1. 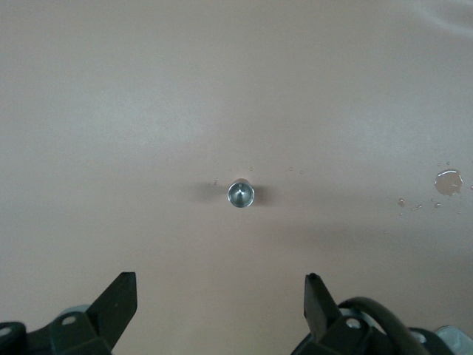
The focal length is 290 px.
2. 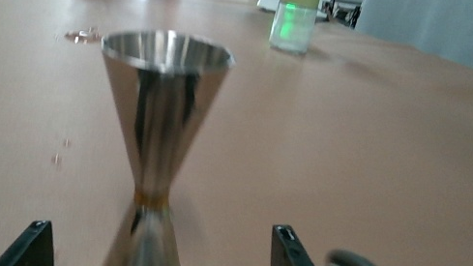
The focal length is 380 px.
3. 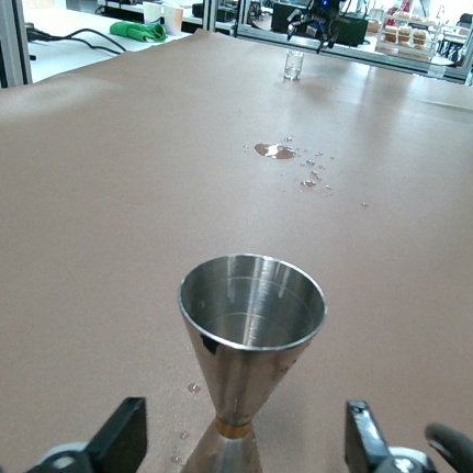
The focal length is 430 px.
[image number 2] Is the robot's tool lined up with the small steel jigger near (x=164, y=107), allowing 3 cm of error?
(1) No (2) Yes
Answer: (1)
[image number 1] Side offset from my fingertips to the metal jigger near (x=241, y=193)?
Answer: 1.5 cm right.
